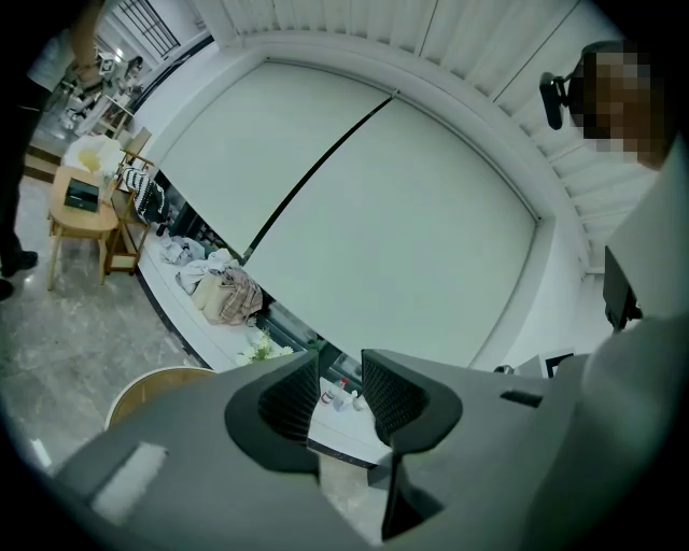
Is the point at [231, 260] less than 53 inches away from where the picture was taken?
Yes
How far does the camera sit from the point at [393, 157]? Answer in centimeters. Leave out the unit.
98.3
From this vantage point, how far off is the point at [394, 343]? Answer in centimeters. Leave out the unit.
98.4
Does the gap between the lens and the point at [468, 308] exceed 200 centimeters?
No
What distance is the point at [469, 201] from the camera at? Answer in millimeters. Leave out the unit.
981
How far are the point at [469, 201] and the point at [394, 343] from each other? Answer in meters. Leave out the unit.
1.164
